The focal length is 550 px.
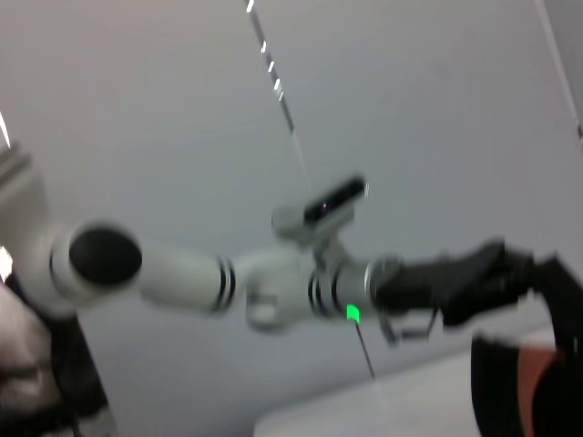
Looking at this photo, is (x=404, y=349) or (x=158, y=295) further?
(x=404, y=349)

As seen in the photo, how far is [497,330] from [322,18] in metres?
0.527

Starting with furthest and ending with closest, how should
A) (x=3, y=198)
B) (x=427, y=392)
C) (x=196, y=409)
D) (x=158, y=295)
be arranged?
(x=196, y=409)
(x=427, y=392)
(x=158, y=295)
(x=3, y=198)

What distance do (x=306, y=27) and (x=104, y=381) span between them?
2.007 feet

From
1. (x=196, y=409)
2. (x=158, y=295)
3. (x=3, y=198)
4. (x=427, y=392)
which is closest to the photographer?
(x=3, y=198)

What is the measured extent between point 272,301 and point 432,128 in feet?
1.304

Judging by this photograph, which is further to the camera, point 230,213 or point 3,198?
point 230,213

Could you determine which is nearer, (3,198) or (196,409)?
(3,198)

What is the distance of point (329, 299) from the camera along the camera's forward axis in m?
0.510

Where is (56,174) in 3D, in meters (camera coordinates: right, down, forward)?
(-0.352, -0.067, 0.813)

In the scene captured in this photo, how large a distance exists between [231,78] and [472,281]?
51.2 centimetres

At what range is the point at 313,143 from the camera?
80.7cm

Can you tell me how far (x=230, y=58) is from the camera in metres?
0.796

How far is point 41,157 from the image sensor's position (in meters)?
0.812

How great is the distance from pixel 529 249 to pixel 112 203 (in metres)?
0.620

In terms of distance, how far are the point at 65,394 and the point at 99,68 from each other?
87.90 inches

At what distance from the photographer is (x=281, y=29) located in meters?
0.793

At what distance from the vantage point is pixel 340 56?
79.5 centimetres

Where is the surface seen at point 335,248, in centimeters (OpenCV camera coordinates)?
(3.5, 2.7, 51.4)

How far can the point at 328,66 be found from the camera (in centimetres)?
79.6

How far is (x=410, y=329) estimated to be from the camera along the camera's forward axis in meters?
0.838

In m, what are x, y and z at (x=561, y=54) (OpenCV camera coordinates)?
(0.375, -0.236, 0.793)

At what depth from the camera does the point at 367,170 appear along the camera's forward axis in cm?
81.1
